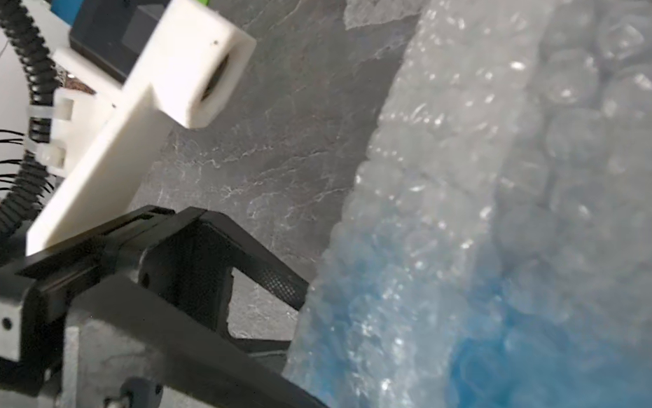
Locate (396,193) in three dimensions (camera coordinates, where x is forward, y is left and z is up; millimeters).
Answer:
(124, -16, 3)

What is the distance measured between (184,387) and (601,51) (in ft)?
0.356

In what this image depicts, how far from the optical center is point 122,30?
12.3 centimetres

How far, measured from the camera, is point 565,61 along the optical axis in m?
0.102

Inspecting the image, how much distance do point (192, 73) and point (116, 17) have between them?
0.028 m

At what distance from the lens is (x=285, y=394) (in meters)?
0.115

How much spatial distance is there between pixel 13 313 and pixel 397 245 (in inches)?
3.77

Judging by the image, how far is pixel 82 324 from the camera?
0.102 metres

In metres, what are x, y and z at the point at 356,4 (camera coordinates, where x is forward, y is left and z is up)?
(0.257, -0.014, 0.099)

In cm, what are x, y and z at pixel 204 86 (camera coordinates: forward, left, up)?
(12.4, 3.4, 3.0)

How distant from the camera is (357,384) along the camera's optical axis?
0.121 m

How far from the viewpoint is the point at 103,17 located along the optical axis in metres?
0.122

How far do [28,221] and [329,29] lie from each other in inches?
7.39

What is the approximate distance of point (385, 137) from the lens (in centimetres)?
13.1

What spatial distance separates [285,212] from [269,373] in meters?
0.153

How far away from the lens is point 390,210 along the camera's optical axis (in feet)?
0.405

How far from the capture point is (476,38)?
0.381 feet

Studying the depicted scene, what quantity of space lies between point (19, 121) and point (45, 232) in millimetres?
579
